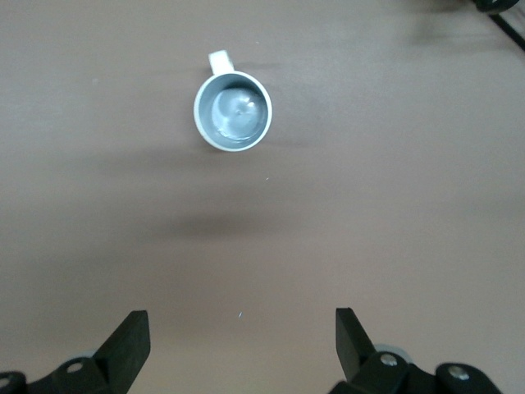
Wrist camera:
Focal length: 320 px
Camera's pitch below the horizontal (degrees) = 75
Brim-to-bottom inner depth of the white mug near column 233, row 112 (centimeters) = 9.3
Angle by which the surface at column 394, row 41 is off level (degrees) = 0
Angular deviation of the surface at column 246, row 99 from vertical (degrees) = 90
